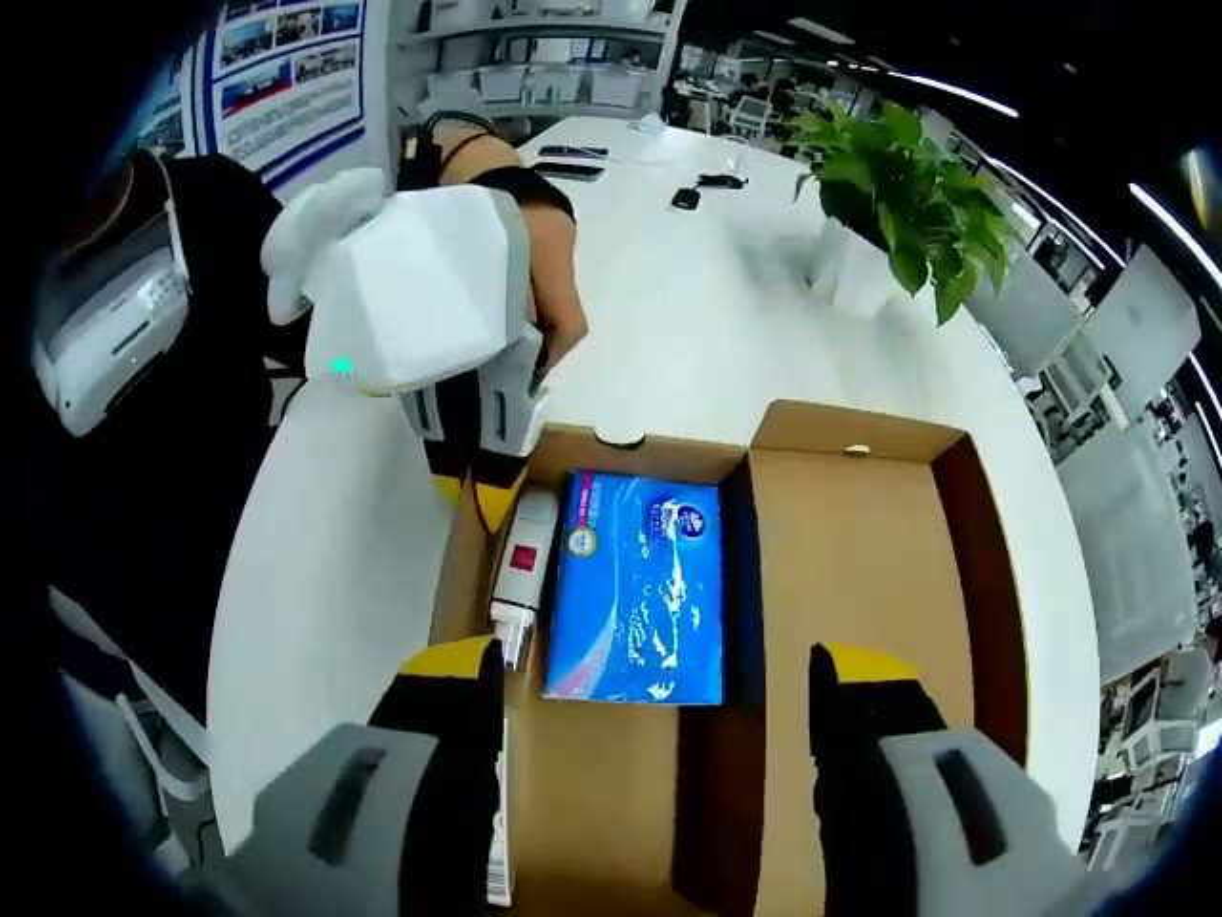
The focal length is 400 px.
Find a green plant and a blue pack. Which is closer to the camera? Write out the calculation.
Green plant: at (905, 195), depth ~ 32.2 cm
Blue pack: at (638, 583), depth ~ 21.7 cm
Compare the depths: 21.7 < 32.2
Closer to the camera: blue pack
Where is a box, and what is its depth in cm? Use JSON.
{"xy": [863, 535], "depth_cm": 20.7}
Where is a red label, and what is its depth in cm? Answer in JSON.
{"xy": [524, 554], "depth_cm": 24.0}
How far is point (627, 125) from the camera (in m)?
1.05
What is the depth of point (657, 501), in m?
0.24
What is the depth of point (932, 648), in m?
0.17
